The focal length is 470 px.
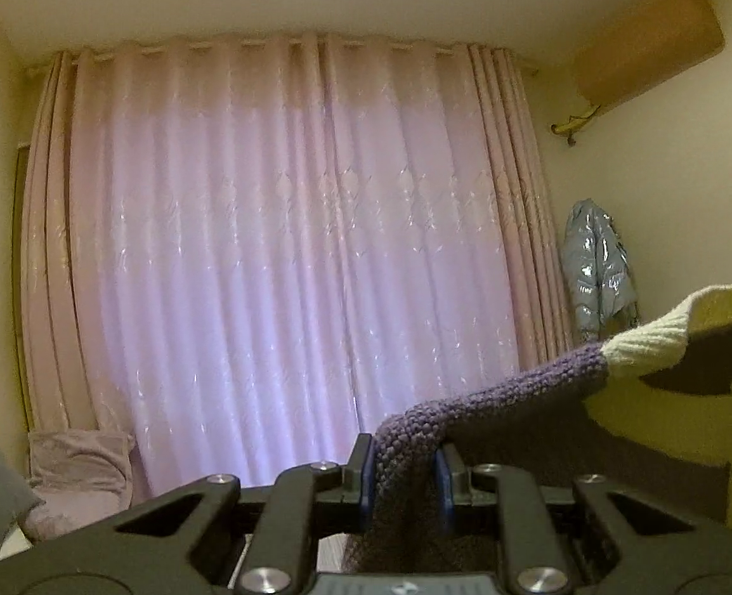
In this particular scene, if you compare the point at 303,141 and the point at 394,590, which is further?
the point at 303,141

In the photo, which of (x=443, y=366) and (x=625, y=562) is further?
(x=443, y=366)

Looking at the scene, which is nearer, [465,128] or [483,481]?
[483,481]

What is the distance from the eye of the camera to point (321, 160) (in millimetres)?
2168

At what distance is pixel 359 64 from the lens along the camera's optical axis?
7.602ft

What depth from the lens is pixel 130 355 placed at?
1797mm

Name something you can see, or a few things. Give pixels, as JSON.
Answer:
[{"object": "sweater", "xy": [636, 433]}]

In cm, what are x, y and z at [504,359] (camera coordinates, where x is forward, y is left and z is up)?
(217.8, -65.9, -29.0)

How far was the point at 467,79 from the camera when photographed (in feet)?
7.999

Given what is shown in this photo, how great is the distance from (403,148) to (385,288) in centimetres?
73.4

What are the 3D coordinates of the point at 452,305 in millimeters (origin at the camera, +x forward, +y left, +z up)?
(2186, -402, -35)

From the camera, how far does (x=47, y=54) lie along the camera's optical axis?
1790mm

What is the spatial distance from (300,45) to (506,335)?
183.9 cm

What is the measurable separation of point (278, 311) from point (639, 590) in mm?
1990

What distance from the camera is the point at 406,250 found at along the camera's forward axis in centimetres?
219.3

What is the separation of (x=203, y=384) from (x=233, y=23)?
5.766 ft

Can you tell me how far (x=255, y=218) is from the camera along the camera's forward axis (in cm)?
204.7

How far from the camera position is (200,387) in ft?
6.055
